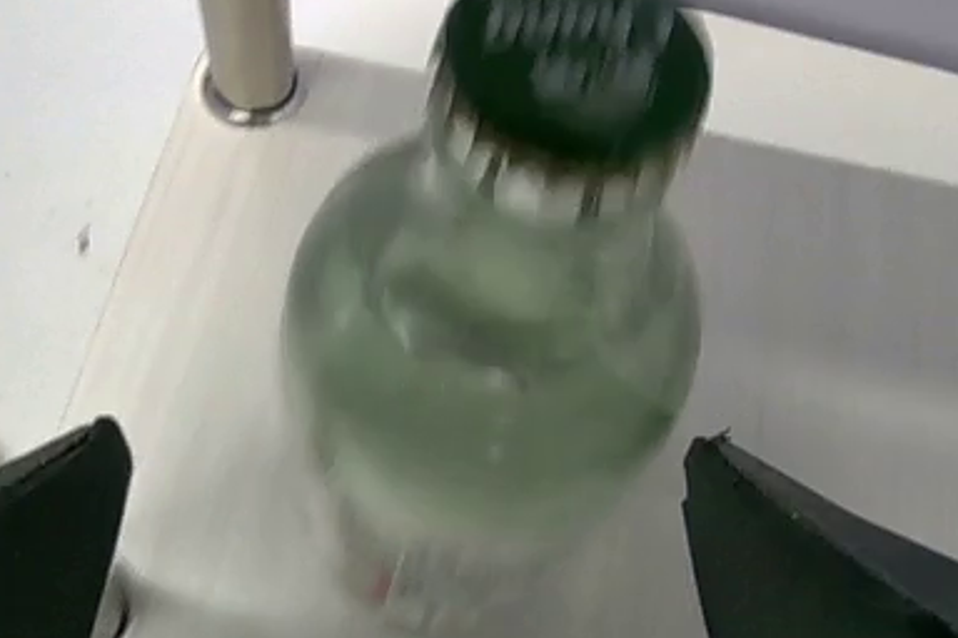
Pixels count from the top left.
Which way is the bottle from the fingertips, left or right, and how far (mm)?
right 12
